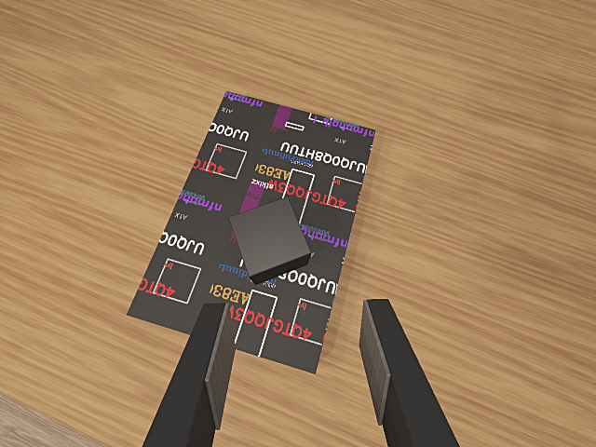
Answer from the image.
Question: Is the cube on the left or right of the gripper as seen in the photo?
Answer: left

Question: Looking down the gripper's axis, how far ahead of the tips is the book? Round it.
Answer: 20 cm

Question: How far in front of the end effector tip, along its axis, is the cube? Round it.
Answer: 12 cm

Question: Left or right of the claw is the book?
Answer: left

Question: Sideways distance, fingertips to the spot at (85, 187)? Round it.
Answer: left 20 cm

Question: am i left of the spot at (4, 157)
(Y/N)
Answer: N

